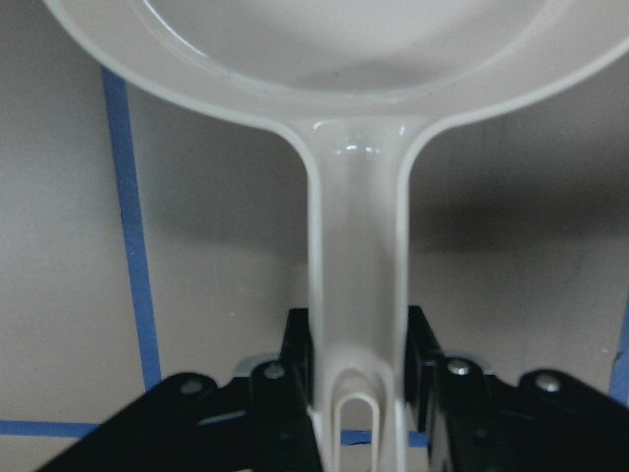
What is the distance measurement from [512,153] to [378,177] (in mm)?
80

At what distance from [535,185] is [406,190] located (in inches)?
3.30

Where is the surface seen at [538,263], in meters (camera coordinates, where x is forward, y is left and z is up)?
(0.206, -0.099, -0.013)

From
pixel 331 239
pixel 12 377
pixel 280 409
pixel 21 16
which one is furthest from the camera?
pixel 12 377

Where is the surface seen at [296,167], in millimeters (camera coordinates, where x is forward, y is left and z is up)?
(203, 10, 30)

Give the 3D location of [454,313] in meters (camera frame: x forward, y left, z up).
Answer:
(0.212, -0.063, -0.036)

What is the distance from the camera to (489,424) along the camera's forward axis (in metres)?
0.090

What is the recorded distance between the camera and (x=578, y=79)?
144 millimetres

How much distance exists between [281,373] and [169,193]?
0.417 ft

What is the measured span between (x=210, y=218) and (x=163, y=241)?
1.00 inches

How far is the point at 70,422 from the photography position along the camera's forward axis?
0.233 metres

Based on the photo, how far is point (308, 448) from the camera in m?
0.082

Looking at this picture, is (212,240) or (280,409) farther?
(212,240)

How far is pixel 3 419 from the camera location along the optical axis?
0.236 meters

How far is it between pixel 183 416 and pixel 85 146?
156 mm

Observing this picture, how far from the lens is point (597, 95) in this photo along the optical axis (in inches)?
7.53

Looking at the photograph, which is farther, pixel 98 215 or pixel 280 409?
pixel 98 215

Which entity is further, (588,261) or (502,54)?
(588,261)

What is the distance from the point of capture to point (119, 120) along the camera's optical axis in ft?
0.663

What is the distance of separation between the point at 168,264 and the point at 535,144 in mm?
173

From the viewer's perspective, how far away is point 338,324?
15.6 cm

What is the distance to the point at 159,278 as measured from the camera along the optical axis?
0.216 meters

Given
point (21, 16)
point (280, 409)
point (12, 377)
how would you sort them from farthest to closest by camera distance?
point (12, 377), point (21, 16), point (280, 409)
